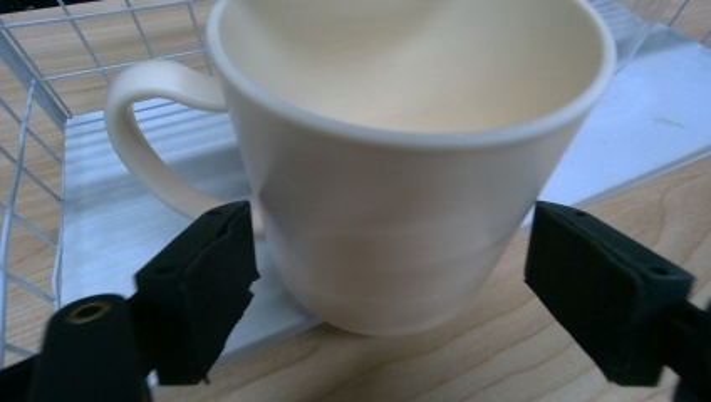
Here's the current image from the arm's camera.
From this vantage point, how far off is the mug located at (403, 168)? A rough figure will do. Reply in plain English. -> Close to 58 millimeters.
What distance is the white tray located at (126, 226) from the camera at? A rough figure will do. Reply in plain English. -> It's 150 millimeters away.
The point at (133, 200) vs the point at (379, 51): is the first one farther from the camera? -> Yes.
For this image, determine the depth of the point at (57, 233). A rough figure will do. Reply in plain English. -> Roughly 164 millimeters.
